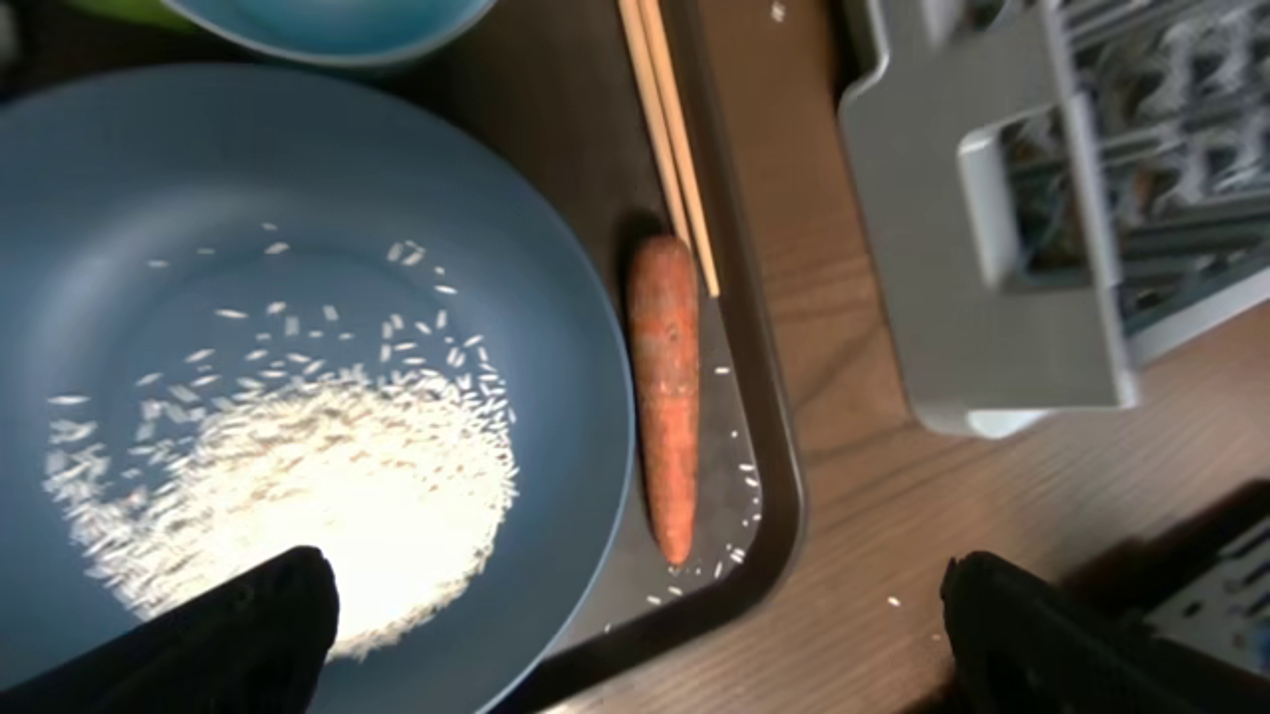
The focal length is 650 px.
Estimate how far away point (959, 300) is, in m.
0.268
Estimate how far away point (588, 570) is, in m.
0.218
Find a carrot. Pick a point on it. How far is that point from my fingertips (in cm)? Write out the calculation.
Where the fingertips would meet: at (633, 586), depth ≈ 9.5 cm
Carrot: at (659, 286), depth ≈ 23.4 cm
Ahead = object depth - fingertip depth = 23.4 - 9.5 = 13.9 cm
Right of the fingertips ≈ 0.8 cm
Down from the fingertips ≈ -6.0 cm
Straight-line distance = √(ahead² + right² + down²) = √(13.9² + 0.8² + (-6.0)²) = 15.2 cm
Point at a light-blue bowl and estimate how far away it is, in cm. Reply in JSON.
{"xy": [328, 32], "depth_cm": 19.6}
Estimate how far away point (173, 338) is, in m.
0.201
